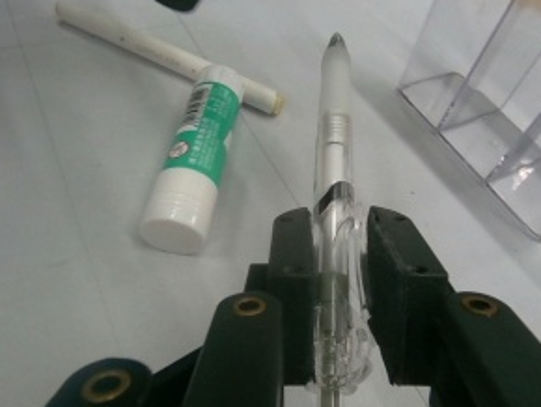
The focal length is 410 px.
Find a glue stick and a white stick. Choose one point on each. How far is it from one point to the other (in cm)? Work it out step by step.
Glue stick: pixel (181, 204), depth ≈ 15.4 cm
White stick: pixel (148, 47), depth ≈ 22.7 cm
Offset in the image plane ≈ 10.0 cm
Depth offset = 22.7 − 15.4 = 7.3 cm
Straight-line distance = √(offset in the image plane² + depth offset²) = √(10.0² + 7.3²) = 12.4 cm
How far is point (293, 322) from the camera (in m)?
0.069
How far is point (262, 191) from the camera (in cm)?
19.4
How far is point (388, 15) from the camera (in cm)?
30.7
